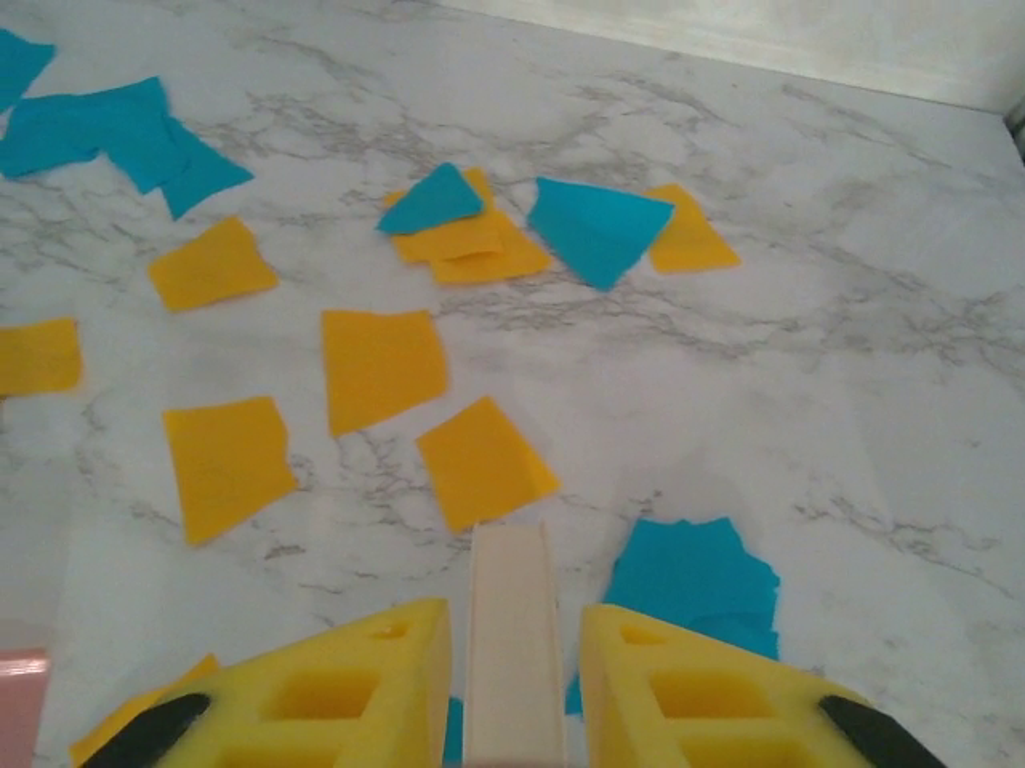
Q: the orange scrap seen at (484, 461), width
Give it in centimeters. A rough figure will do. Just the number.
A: 5
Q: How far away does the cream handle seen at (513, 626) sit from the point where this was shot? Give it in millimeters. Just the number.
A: 90
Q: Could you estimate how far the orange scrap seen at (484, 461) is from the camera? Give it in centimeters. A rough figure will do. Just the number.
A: 27
